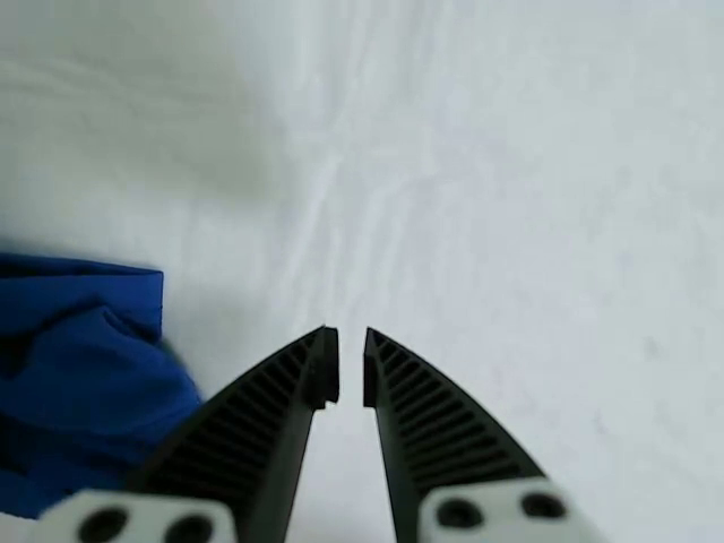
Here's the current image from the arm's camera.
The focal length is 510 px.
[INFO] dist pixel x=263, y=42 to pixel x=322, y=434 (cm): 13
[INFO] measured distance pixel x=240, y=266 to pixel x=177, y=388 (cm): 4
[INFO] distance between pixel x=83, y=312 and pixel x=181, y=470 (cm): 8
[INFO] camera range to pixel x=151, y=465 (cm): 8
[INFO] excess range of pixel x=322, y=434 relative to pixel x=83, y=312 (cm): 4
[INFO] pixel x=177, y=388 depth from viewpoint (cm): 16
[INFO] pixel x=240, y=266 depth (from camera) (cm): 16
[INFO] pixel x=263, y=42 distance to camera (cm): 13
